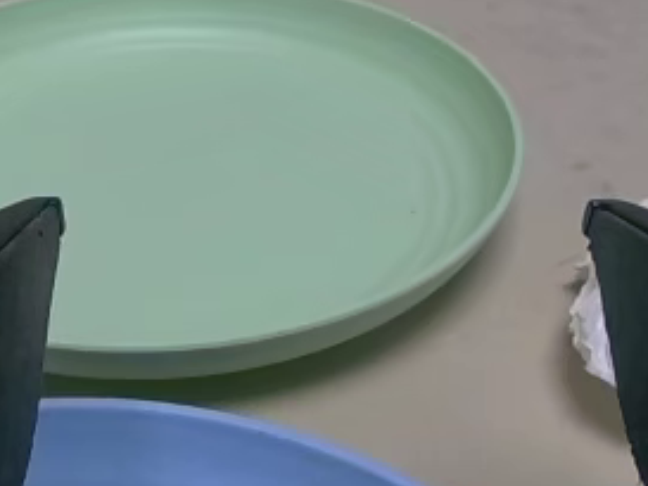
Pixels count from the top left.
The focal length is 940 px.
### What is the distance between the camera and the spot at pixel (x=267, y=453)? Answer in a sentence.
The photo places the spot at pixel (x=267, y=453) at a depth of 16.4 cm.

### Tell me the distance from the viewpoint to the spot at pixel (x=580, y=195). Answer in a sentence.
The estimated depth of the spot at pixel (x=580, y=195) from the camera is 27.4 cm.

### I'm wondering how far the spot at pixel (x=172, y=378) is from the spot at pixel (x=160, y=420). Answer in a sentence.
The segment joining the spot at pixel (x=160, y=420) and the spot at pixel (x=172, y=378) has a length of 3.9 cm.

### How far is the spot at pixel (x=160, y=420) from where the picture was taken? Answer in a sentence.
Along the camera's viewing axis, the spot at pixel (x=160, y=420) is 16.7 cm out.

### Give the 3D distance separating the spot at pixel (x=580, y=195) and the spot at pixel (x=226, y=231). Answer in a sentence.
Between the spot at pixel (x=580, y=195) and the spot at pixel (x=226, y=231), the distance is 10.4 cm.

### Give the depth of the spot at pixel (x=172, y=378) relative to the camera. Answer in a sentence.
From the viewpoint of this photo, the spot at pixel (x=172, y=378) is 20.6 cm away.

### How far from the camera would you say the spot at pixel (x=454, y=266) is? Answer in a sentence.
The spot at pixel (x=454, y=266) has a depth from the camera of 21.0 cm.

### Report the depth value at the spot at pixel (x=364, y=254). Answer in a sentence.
Along the camera's viewing axis, the spot at pixel (x=364, y=254) is 23.5 cm out.

